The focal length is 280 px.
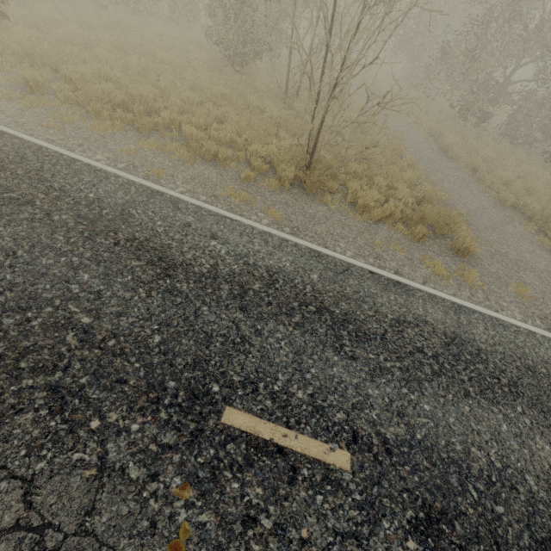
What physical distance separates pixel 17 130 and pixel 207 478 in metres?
7.94

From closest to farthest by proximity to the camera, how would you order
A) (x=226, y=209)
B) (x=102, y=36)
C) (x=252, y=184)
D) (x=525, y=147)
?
(x=226, y=209) < (x=252, y=184) < (x=102, y=36) < (x=525, y=147)

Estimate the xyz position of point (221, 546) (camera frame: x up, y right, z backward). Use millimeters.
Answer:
(-2344, -466, -2385)

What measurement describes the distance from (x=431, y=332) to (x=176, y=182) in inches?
239

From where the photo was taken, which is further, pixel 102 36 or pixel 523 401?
pixel 102 36

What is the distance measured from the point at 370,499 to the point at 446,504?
2.96 feet

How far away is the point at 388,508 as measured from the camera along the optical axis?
286cm

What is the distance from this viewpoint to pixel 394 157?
10508 mm

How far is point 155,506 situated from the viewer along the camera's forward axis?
2445mm

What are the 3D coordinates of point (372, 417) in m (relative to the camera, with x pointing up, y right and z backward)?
(-1.79, 1.22, -3.47)

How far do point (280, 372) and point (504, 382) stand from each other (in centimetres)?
375

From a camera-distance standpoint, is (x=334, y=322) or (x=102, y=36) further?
(x=102, y=36)

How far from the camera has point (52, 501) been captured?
7.59 ft

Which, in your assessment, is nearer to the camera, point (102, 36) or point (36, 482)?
point (36, 482)

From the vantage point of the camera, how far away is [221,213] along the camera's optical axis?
18.6ft

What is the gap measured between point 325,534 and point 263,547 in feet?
1.95

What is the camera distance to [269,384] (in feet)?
11.2

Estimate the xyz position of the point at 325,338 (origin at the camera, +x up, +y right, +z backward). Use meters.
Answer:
(-0.94, 0.75, -4.11)

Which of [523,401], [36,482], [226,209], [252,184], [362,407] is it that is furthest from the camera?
[252,184]

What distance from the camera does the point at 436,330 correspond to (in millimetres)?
4875

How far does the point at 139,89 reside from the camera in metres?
7.80

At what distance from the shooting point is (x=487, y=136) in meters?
16.5

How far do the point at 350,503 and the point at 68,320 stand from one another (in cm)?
376
